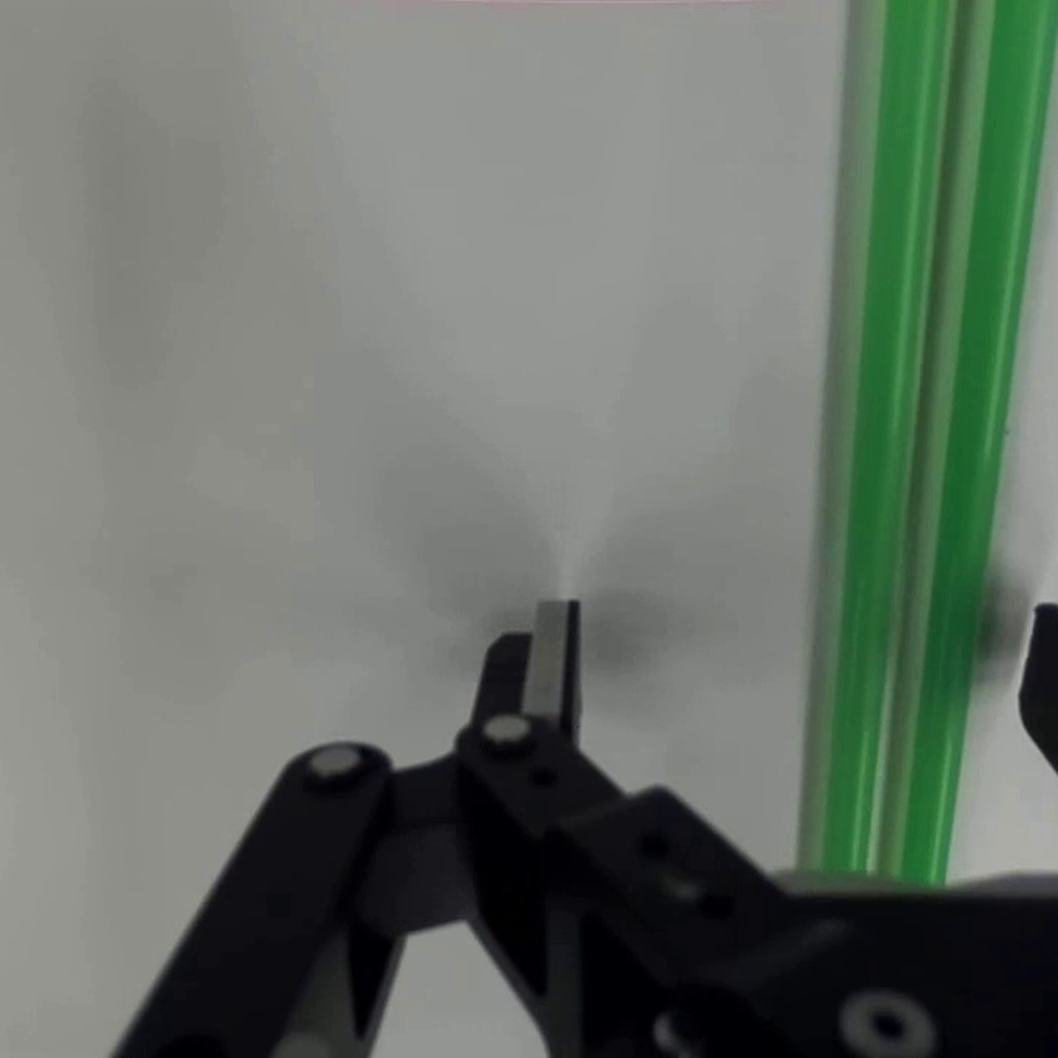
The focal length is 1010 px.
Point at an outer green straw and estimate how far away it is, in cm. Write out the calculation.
Location: (963, 420)
Edges: (924, 432), (1001, 443)
Span in the image = √((1001 − 924)² + (443 − 432)²) = 78 px
Real span ≈ 1.2 cm
Depth = focal length × real span / span in the image = 1010 × 1.2 / 78 = 15.5 cm
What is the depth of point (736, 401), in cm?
14.9
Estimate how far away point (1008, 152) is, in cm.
13.6
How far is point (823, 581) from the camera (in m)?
0.16
